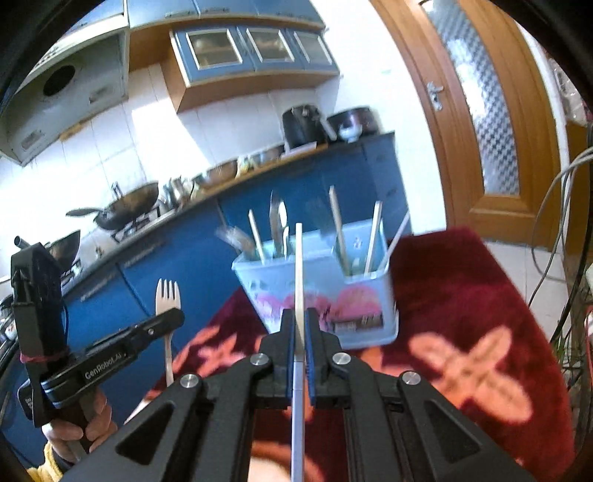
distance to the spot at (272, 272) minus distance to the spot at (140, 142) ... -59.9cm
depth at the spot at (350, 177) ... 108.0cm
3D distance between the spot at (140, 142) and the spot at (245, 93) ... 70.6cm
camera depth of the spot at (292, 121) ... 111.7cm
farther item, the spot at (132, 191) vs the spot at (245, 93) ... the spot at (245, 93)
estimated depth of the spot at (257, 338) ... 35.6cm
